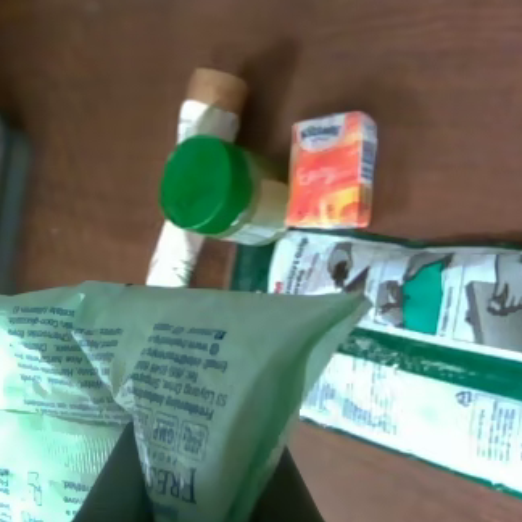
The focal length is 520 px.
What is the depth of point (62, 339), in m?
0.103
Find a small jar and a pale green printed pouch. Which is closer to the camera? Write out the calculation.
Small jar: at (223, 197), depth ≈ 33.8 cm
Pale green printed pouch: at (70, 360), depth ≈ 10.1 cm
Comparison: 10.1 < 33.8
Closer: pale green printed pouch
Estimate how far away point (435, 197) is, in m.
0.327
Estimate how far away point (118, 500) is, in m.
0.064
